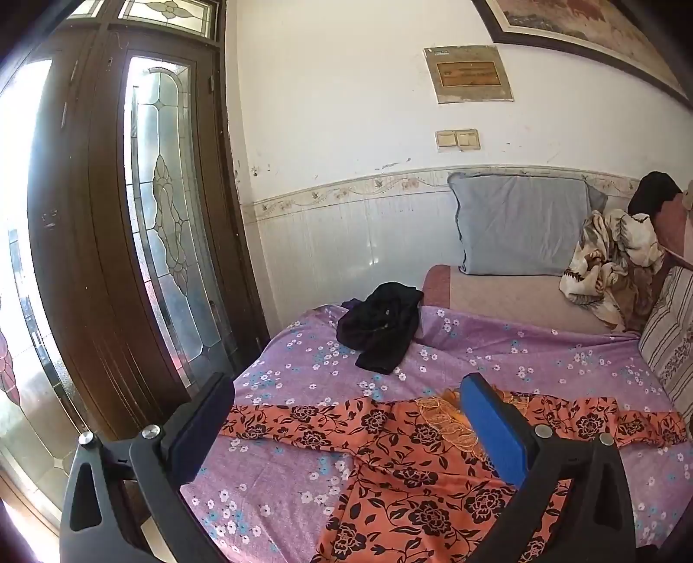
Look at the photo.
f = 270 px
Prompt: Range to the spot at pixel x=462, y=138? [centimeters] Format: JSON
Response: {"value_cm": 82.4}

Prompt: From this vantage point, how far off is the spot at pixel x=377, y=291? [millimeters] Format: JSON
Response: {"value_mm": 984}

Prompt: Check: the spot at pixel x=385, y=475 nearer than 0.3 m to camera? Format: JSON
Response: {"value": false}

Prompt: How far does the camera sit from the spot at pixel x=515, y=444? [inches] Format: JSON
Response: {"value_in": 2.4}

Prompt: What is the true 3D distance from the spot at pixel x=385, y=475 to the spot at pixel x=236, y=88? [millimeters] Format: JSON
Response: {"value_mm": 1750}

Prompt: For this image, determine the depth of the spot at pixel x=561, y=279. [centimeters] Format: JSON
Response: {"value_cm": 66.8}

